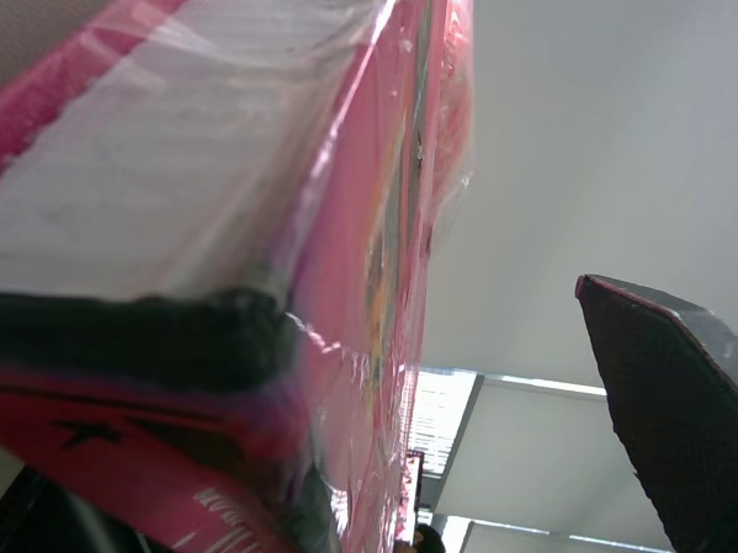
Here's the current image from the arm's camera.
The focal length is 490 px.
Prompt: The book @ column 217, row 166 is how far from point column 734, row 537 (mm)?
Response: ~84 mm

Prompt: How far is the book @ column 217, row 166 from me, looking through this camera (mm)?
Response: ~59 mm

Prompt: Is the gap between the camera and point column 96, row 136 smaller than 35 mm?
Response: No

